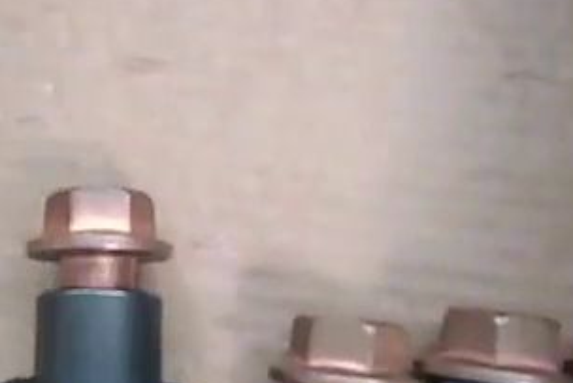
distance from the copper-coloured hex-head bolt @ (98, 229) to the box @ (400, 55) is roughly 61 mm
The copper-coloured hex-head bolt @ (98, 229) is approximately 17 mm in width.
The estimated depth of the copper bolt @ (347, 366) from the camera is 117 mm.
